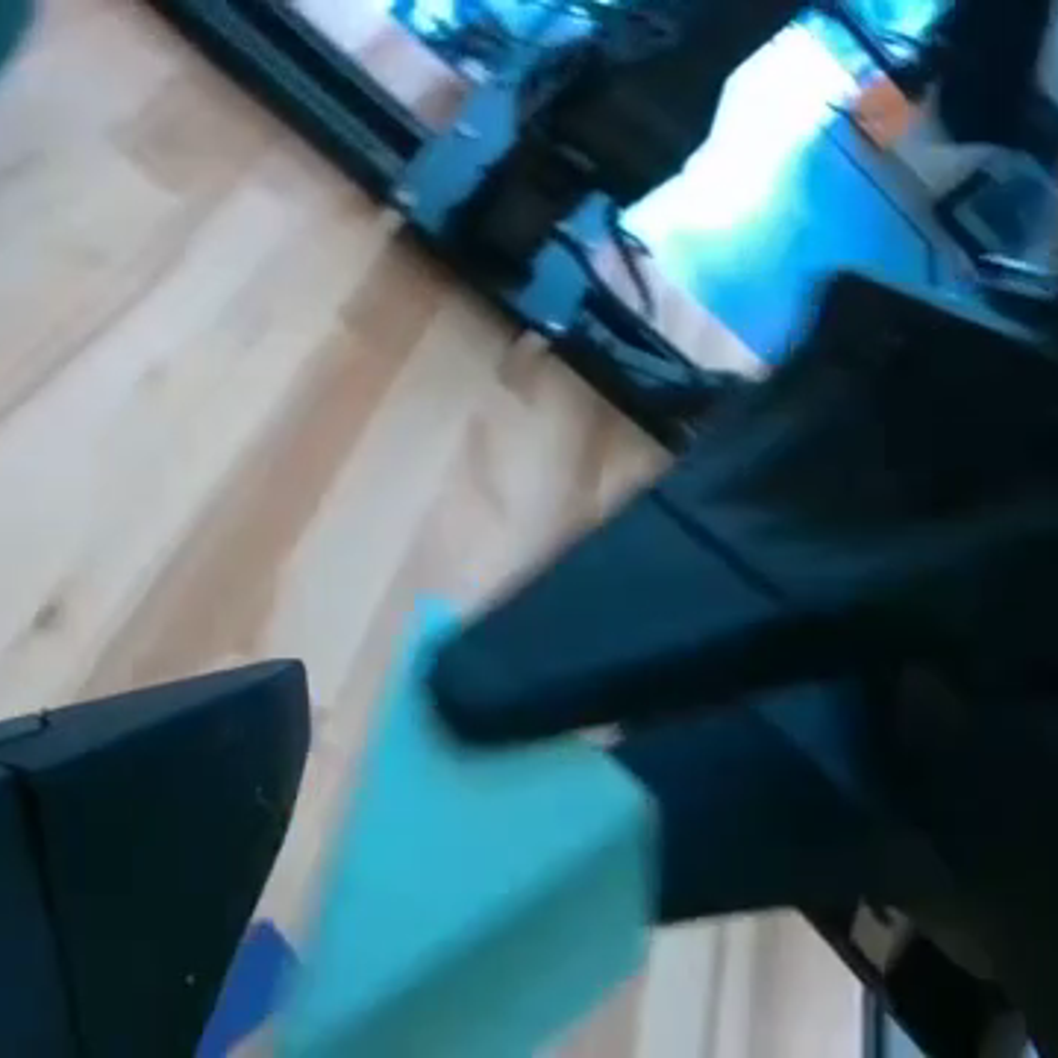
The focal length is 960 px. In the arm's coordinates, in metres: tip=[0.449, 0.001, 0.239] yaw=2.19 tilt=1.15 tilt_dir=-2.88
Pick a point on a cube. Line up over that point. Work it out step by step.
Cube: at (448, 856)
Spot straight below the gripper: (605, 705)
Error right in the image ≈ -0.019 m
Error up in the image ≈ -0.021 m
Image right, in the arm's axes = (cos(yaw), sin(yaw)) = (cos(2.19), sin(2.19)) = (-0.580, 0.814)
Image up, in the arm's axes = (-sin(yaw), cos(yaw)) = (-0.814, -0.580)
Move = error right × image right + error up × image up = -0.019 × (-0.580, 0.814) + (-0.021) × (-0.814, -0.580) = (0.028, -0.003) m
New position = tip + move = (0.449, 0.001) + (0.028, -0.003) = (0.477, -0.002) m
Length of the move = √(0.028² + (-0.003)²) = 0.028 m
Lined up already (within 0.02 m)? 0.028 ≥ 0.02, so no
